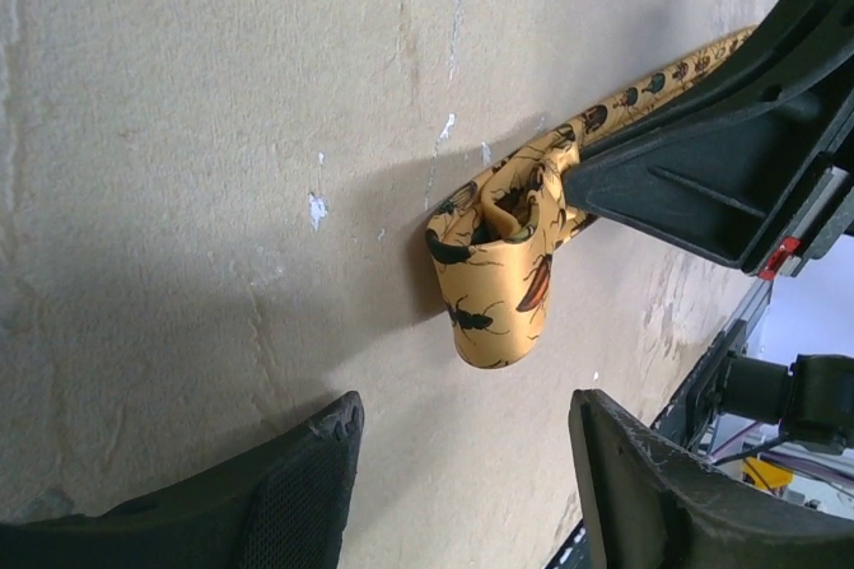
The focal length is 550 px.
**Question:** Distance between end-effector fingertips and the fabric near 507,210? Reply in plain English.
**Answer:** Straight-line range from the fingertips to the fabric near 507,210: 6.6 cm.

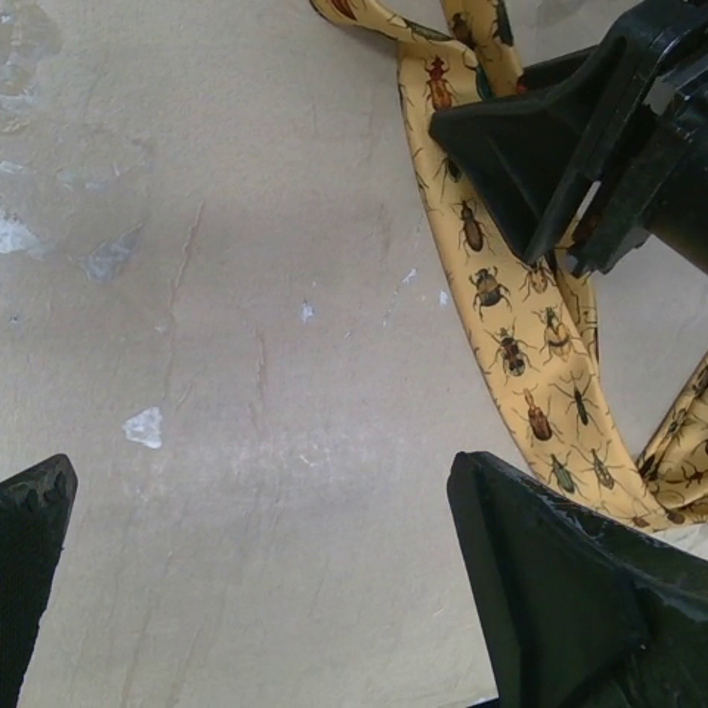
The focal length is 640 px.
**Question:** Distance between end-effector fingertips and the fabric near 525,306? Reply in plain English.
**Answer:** Straight-line range from the fingertips to the fabric near 525,306: 20.0 cm.

